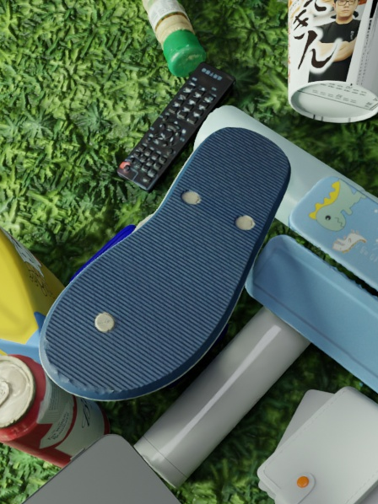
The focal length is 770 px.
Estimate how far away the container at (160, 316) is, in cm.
69.7
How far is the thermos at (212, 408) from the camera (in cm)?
67.0
